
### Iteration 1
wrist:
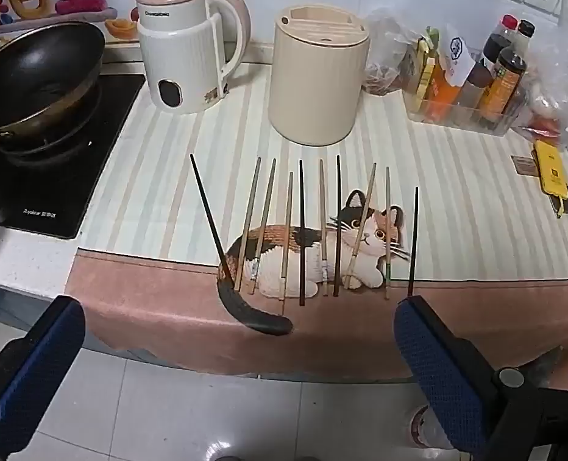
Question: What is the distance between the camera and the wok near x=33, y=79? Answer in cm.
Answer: about 58.5 centimeters


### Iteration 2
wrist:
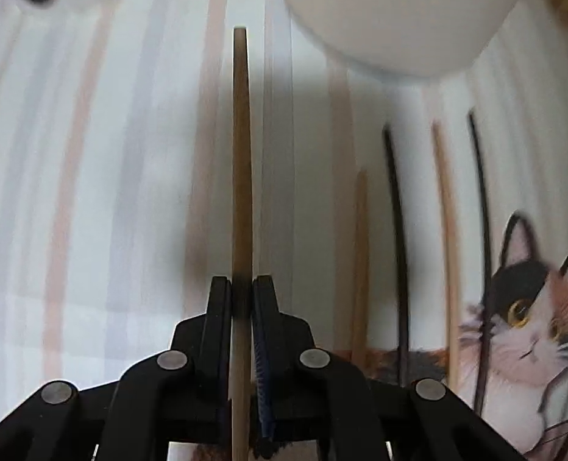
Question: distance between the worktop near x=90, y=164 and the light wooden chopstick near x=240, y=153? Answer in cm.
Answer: about 11.6 centimeters


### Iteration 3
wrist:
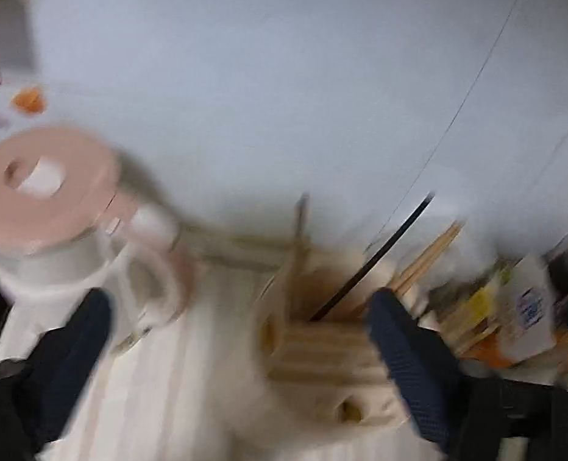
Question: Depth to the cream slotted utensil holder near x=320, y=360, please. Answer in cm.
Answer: about 24.2 centimeters

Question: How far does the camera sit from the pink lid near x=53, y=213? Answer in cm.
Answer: about 21.9 centimeters

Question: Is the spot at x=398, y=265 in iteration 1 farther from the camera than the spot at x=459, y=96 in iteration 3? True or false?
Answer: true

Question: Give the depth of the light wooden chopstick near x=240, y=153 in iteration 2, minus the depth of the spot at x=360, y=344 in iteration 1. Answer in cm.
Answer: -35.6 centimeters

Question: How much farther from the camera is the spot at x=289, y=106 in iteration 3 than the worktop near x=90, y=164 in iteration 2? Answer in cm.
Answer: 11.7 centimeters

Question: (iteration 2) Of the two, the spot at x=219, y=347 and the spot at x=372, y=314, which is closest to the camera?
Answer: the spot at x=219, y=347

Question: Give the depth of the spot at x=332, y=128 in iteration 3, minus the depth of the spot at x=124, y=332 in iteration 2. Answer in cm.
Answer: 15.0 centimeters

